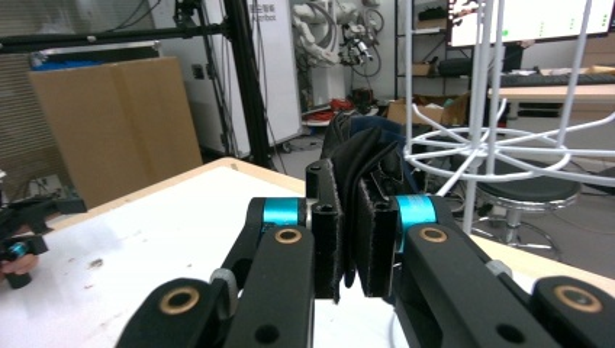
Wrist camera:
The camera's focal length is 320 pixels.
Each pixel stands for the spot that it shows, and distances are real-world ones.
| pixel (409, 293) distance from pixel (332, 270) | 2.1 cm |
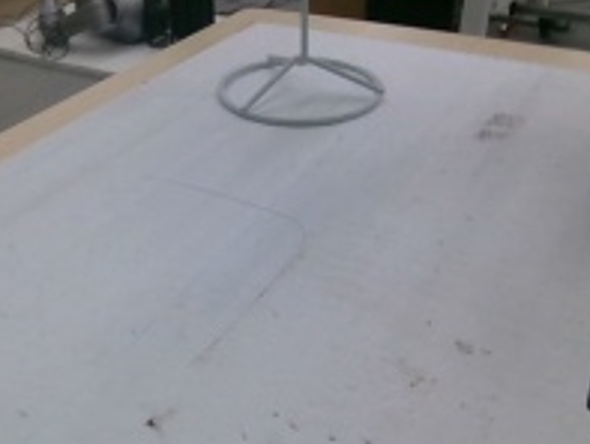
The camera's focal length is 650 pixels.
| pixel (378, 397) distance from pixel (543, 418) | 6.6 cm |
